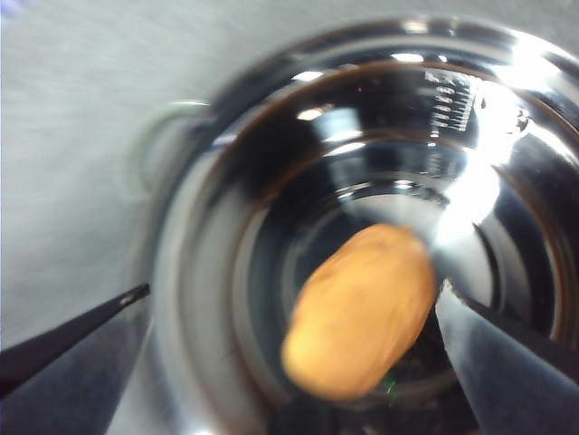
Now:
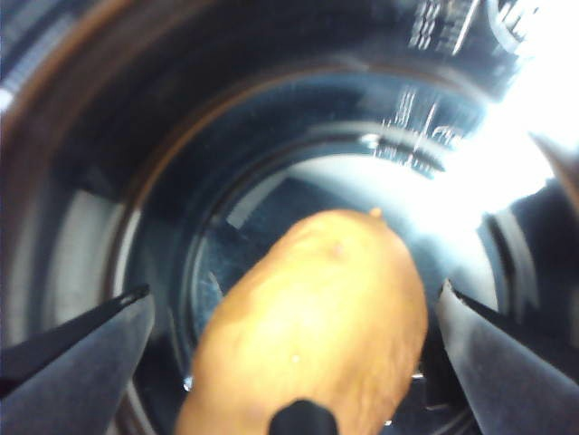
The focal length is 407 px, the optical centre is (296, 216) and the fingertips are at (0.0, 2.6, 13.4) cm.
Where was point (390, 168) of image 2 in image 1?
[417, 201]
